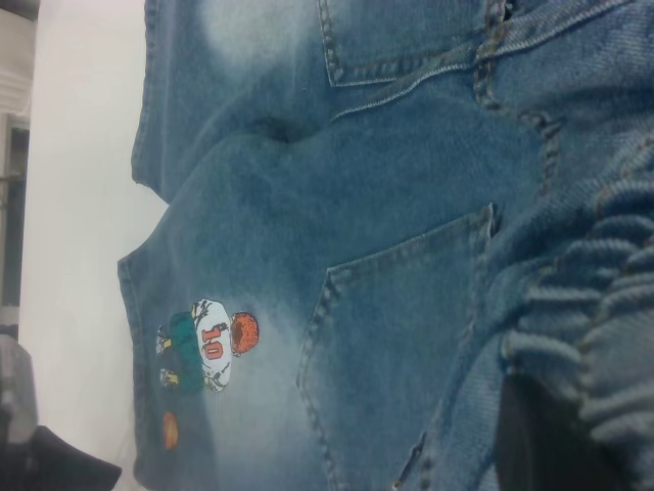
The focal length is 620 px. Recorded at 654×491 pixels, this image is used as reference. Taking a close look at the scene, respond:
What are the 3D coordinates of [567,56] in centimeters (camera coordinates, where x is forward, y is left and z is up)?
(23.1, -9.1, 7.2)

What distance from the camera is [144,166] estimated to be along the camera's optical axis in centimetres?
51.8

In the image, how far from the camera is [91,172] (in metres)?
0.652

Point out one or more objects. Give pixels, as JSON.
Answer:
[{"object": "ruffled waistband", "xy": [582, 307]}]

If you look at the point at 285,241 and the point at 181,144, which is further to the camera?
the point at 181,144

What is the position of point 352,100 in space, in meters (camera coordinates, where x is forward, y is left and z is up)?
(0.317, -0.015, 0.077)

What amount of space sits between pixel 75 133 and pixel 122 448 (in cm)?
34.9

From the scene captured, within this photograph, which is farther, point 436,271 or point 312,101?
point 312,101

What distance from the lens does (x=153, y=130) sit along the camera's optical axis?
49.6 cm

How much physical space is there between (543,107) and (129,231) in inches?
17.02

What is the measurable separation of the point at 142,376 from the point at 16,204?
124.5cm

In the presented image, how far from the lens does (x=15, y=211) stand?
1553 millimetres

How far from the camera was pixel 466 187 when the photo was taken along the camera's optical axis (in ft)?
0.856

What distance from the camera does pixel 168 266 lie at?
0.441m

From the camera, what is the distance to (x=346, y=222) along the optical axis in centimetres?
30.7

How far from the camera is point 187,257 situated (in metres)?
0.409

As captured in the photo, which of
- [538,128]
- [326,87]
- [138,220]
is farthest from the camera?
[138,220]

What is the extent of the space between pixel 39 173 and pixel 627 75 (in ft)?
2.439
